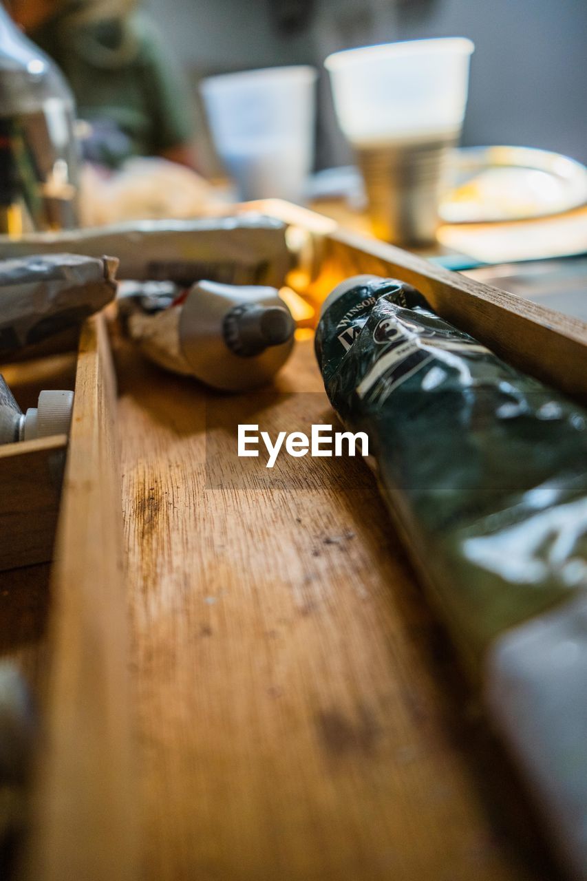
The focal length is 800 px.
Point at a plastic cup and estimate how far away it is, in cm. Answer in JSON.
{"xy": [402, 126], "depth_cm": 38.0}
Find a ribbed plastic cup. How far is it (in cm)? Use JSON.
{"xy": [263, 129], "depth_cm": 50.1}
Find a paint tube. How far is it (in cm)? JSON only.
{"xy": [213, 332], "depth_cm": 26.2}
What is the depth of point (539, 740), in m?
0.155
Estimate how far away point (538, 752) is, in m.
0.155
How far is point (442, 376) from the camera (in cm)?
19.5
